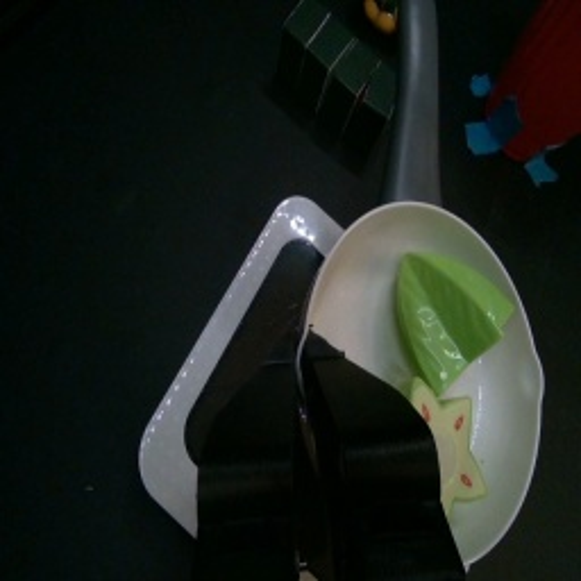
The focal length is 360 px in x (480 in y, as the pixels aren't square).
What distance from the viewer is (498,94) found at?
300 mm

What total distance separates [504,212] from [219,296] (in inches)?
9.42

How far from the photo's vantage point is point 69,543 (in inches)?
7.49

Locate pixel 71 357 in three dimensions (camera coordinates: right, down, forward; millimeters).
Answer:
(-131, 29, 210)

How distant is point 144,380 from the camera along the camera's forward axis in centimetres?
21.4

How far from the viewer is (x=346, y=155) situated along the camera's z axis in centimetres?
27.6

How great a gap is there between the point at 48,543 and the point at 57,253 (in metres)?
0.125

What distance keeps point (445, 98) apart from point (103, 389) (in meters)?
0.319

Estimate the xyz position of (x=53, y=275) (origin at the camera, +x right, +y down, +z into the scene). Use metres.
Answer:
(-0.148, -0.008, 0.219)

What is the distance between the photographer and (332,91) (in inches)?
10.04

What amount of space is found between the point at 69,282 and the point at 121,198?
0.052 meters

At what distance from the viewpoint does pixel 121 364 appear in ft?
0.702

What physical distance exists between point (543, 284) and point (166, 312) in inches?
11.38

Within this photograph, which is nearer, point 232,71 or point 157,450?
point 157,450

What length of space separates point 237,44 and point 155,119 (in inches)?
3.22

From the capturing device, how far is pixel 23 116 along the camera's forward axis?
238 mm

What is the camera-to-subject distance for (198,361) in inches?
8.45

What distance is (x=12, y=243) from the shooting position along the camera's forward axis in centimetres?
21.8

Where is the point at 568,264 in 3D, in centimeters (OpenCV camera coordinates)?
(23.1, -1.8, 29.4)
